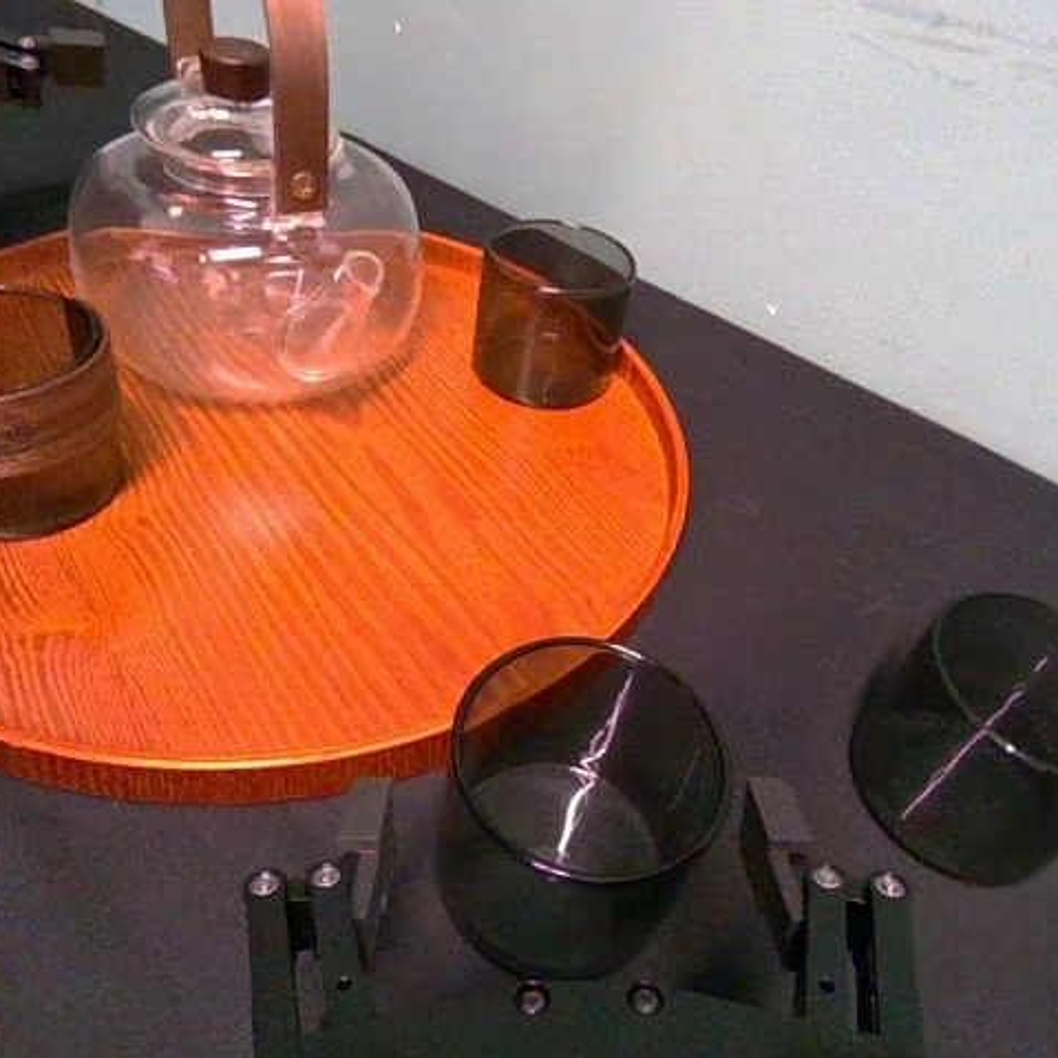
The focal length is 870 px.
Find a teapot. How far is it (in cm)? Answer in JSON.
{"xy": [237, 252], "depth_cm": 31.5}
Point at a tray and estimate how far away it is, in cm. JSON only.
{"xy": [339, 584], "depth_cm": 29.7}
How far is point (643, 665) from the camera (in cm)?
23.2
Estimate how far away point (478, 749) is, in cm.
23.4
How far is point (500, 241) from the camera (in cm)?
37.6
